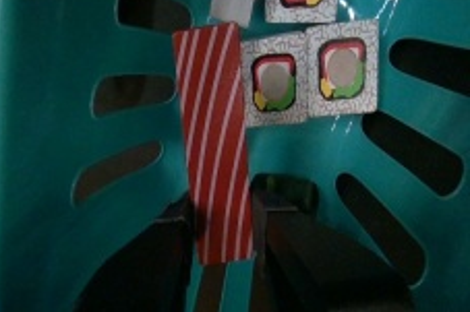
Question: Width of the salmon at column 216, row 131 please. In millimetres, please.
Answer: 23mm.

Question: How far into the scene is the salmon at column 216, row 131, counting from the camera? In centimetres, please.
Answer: 12.6cm.

